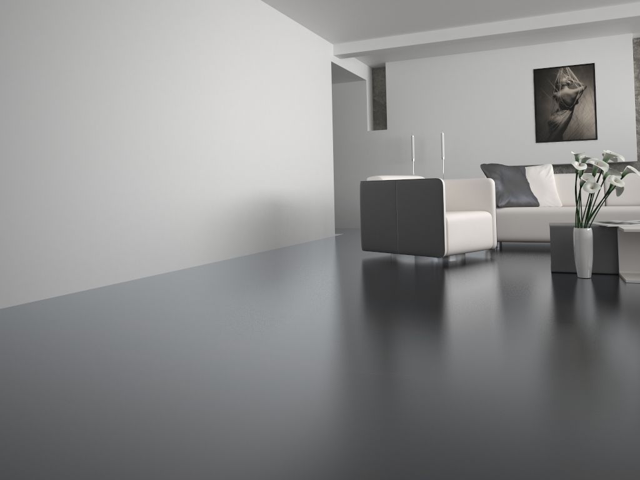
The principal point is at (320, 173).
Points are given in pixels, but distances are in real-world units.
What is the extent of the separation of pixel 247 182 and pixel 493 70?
4.27m

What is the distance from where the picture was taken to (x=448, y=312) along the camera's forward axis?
256 centimetres

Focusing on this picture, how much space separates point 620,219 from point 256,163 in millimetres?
3340

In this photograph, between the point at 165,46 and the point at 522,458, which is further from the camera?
the point at 165,46

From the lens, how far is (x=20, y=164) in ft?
9.87

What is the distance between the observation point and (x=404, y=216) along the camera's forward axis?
445 cm

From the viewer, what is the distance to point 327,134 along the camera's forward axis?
697cm

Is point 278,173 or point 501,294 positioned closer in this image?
point 501,294

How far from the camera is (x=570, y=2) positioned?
5763mm

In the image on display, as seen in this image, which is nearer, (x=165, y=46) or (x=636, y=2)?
(x=165, y=46)

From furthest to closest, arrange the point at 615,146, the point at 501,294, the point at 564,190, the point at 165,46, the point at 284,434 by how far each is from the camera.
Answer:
the point at 615,146 > the point at 564,190 > the point at 165,46 > the point at 501,294 > the point at 284,434

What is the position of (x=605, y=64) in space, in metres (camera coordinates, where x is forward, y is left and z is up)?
(7.11, -3.69, 1.41)

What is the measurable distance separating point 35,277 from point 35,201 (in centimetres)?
42

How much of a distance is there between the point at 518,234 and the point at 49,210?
3.99 m

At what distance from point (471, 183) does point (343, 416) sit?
3.66 meters

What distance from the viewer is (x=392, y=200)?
4.56 m

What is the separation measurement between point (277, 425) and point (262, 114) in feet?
14.1

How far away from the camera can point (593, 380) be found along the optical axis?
1.63m

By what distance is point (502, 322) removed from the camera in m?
2.35

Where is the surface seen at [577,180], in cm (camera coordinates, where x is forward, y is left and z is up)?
(558, -261, -7)

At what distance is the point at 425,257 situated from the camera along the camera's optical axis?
445 centimetres

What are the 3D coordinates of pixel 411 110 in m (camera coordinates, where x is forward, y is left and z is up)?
(8.13, -1.35, 0.93)

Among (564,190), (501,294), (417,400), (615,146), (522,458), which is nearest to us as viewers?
(522,458)
